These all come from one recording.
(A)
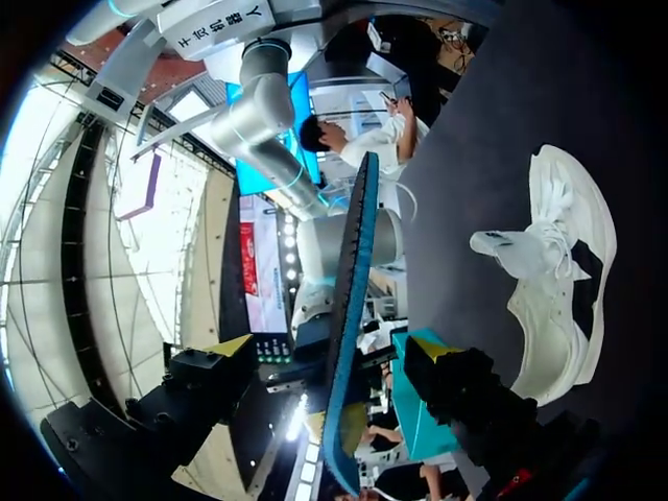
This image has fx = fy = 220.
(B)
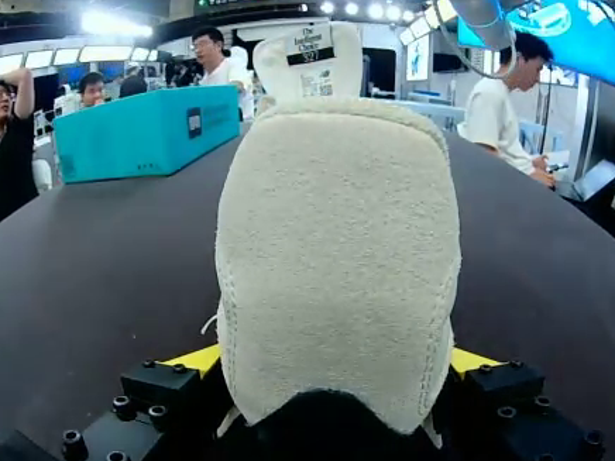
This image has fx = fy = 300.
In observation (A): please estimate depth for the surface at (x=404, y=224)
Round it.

approx. 98 centimetres

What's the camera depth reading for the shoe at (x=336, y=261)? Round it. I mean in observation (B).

approx. 6 centimetres

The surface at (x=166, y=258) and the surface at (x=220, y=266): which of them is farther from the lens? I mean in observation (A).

the surface at (x=220, y=266)

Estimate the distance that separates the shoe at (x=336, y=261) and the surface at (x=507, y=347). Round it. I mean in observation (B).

approx. 14 centimetres

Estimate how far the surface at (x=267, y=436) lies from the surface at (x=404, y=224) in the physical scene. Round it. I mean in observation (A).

approx. 723 centimetres

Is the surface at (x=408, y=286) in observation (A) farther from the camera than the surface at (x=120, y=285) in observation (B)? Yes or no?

yes

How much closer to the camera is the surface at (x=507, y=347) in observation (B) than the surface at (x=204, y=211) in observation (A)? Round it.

501 centimetres

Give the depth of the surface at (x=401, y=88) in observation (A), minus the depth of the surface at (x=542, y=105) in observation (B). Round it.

-127 centimetres

